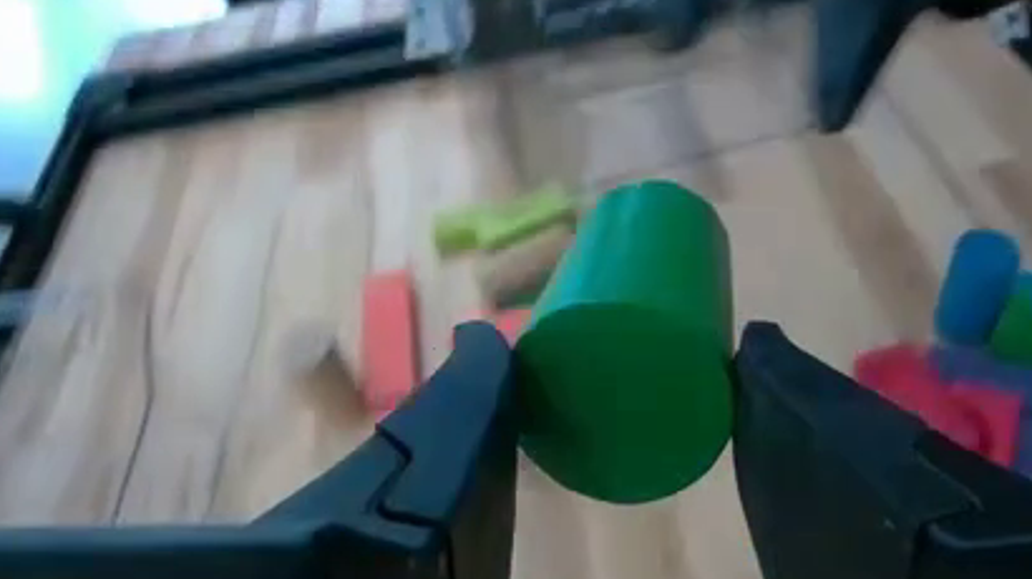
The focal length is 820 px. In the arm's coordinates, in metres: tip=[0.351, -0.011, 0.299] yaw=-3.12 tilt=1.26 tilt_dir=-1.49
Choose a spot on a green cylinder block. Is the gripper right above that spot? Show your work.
Green cylinder block: at (625, 358)
Spot straight below the gripper: (619, 369)
Error right in the picture ≈ 0.002 m
Error up in the picture ≈ -0.006 m
Picture right, in the arm's axes = (cos(yaw), sin(yaw)) = (cos(-3.12), sin(-3.12)) = (-1.000, -0.022)
Picture up, in the arm's axes = (-sin(yaw), cos(yaw)) = (0.022, -1.000)
Move = error right · picture right + error up · picture up = 0.002 · (-1.000, -0.022) + (-0.006) · (0.022, -1.000) = (-0.002, 0.006) m
Goal = tip + move = (0.351, -0.011) + (-0.002, 0.006) = (0.349, -0.005) m
Distance to move = √((-0.002)² + 0.006²) = 0.006 m
Lined up (within 0.02 m)? 0.006 < 0.02, so yes
